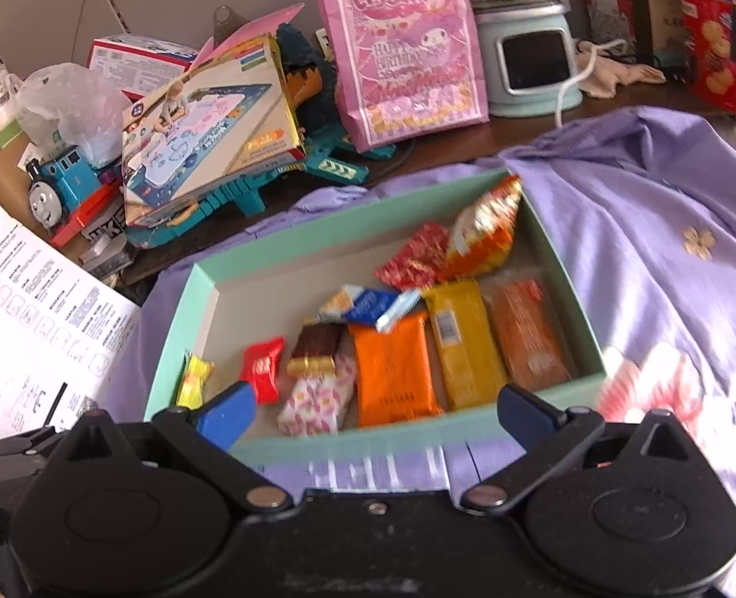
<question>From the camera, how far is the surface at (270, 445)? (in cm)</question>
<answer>24.9 cm.</answer>
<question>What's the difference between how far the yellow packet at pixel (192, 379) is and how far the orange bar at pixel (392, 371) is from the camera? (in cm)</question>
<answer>6.2 cm.</answer>
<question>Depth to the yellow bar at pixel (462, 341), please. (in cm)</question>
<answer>29.1 cm.</answer>
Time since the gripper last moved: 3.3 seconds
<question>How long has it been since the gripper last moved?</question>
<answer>3.3 seconds</answer>
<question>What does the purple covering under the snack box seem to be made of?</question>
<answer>fabric</answer>
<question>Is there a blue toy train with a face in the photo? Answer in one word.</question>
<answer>Yes</answer>
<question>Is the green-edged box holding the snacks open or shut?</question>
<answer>open</answer>
